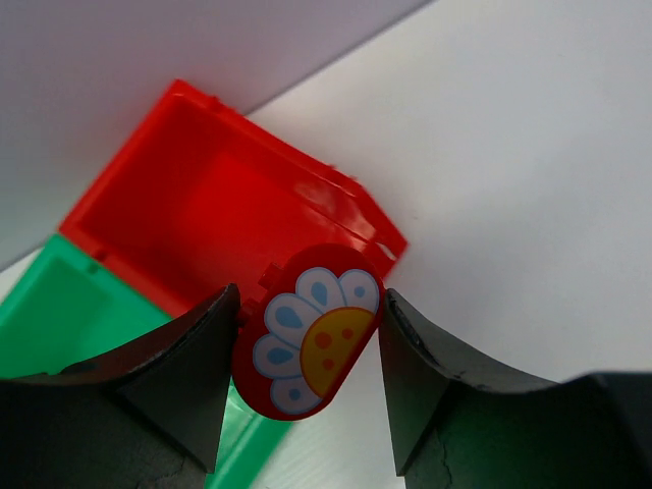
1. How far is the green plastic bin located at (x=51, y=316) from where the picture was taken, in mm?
Approx. 262 mm.
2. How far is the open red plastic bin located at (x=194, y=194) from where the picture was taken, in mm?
Approx. 313 mm.
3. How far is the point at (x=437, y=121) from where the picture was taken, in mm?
Approx. 317 mm.
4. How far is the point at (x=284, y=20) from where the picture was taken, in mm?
Approx. 270 mm.
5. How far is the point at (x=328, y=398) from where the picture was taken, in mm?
Approx. 124 mm.
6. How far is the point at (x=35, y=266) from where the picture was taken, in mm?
Approx. 235 mm.
